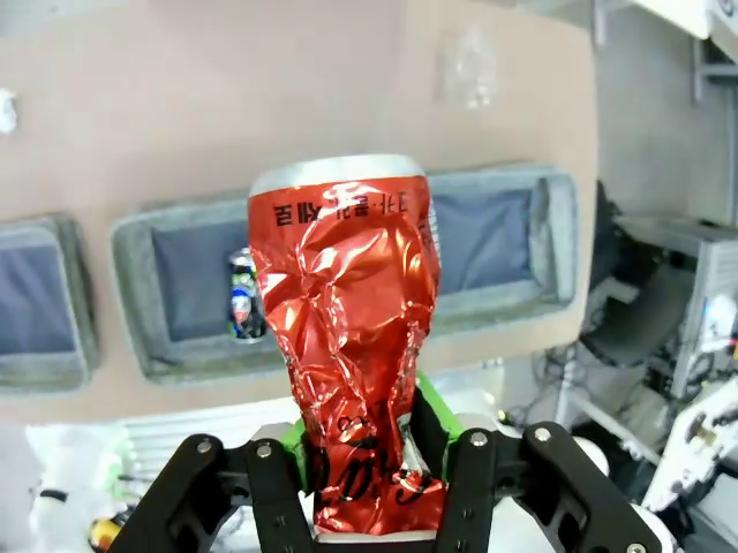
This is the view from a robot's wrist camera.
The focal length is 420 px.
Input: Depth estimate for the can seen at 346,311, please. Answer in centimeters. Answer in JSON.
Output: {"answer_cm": 10.3}
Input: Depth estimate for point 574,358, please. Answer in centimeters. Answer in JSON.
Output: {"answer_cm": 200.6}
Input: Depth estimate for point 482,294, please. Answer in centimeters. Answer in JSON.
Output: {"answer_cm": 66.1}
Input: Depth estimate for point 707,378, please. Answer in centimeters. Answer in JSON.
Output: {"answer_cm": 131.1}
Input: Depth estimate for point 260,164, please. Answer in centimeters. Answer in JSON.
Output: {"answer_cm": 52.1}
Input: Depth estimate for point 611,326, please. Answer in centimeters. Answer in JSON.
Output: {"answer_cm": 116.9}
